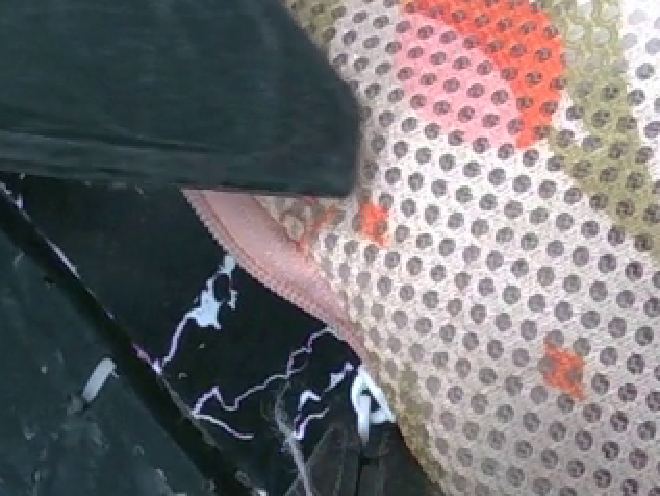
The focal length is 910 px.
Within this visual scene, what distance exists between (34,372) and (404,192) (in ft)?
0.588

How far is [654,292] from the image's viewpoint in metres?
0.108

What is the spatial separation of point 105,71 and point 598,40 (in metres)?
0.061

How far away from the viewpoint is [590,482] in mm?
111

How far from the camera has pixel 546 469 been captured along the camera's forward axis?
4.52 inches

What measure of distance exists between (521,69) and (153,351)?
14.9 centimetres

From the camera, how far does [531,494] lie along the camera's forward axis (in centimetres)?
11.6

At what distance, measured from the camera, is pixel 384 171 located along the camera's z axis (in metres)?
0.126

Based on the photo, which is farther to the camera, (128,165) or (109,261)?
(109,261)

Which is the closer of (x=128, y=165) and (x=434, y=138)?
(x=128, y=165)

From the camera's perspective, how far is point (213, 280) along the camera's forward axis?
0.231 meters

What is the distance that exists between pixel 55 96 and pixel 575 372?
0.069 m

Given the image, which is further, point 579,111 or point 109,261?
point 109,261

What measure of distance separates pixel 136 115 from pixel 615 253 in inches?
2.33

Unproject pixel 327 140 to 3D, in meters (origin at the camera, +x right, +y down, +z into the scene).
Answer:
(0.000, -0.013, 0.113)

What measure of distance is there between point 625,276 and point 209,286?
0.138 meters

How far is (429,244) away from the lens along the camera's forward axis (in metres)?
0.123

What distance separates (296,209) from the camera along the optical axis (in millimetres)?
132

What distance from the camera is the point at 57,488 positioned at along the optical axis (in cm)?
25.8

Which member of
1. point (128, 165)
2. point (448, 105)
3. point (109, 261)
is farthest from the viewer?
point (109, 261)

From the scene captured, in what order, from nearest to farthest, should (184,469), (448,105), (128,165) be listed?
(128,165) → (448,105) → (184,469)

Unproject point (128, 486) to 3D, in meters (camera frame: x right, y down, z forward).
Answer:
(-0.054, 0.065, 0.243)

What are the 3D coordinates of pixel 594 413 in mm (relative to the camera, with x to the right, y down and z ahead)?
(34, 21, 112)
